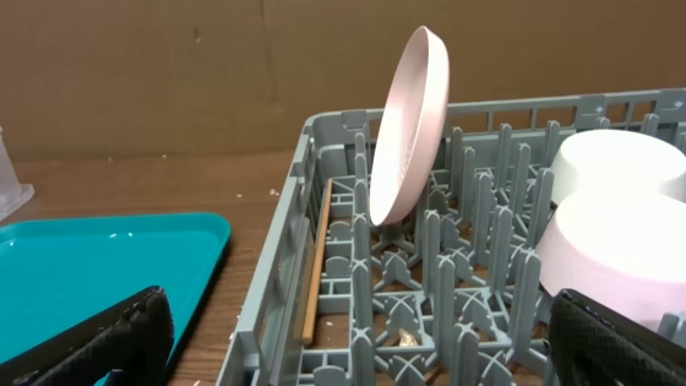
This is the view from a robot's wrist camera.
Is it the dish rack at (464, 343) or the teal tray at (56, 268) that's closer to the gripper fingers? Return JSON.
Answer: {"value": "dish rack"}
